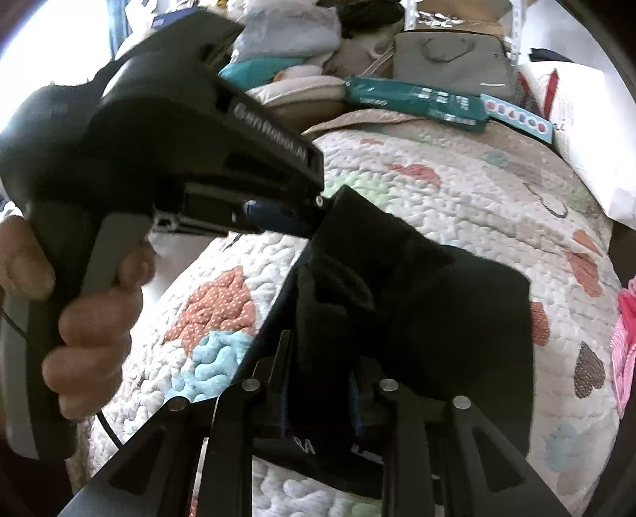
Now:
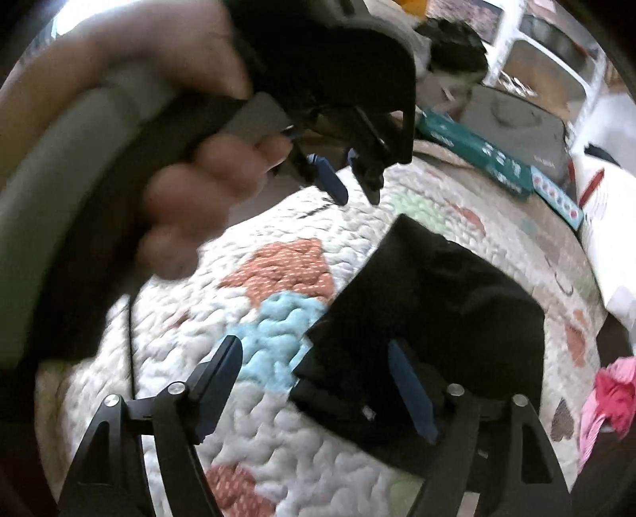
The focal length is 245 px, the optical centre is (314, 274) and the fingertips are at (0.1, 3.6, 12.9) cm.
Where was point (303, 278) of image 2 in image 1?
[226, 314]
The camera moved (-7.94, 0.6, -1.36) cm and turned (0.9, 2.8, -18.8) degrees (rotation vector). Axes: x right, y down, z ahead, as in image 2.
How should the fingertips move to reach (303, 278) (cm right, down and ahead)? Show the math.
Same point in image 1: (226, 314)
Lens distortion: small
Without the rotation = (226, 314) rotated by (-0.9, -2.8, 18.8) degrees = (203, 286)
Shift in x = 203 - 303 = -100 px
Pixels from centre = 203 - 314 = -111 px
Depth = (focal length · move right - pixels from centre · move ahead) / shift = (245 · (-7.94) - (-111) · (-1.36)) / (-100) = (-1945.3 - 150.96) / (-100) = -2096.26 / (-100) = 21.0 cm
Right of the camera = (x - centre x) · depth / focal length = (303 - 314) · 21.0 / 245 = -0.9 cm
Down from the camera = (y - centre y) · depth / focal length = (278 - 274) · 21.0 / 245 = 0.3 cm
Offset = (right, down, depth) - fingertips = (-0.9, 0.3, 21.0) - (0.1, 3.6, 12.9) = (-1.0, -3.3, 8.1) cm
Between the fingers? no
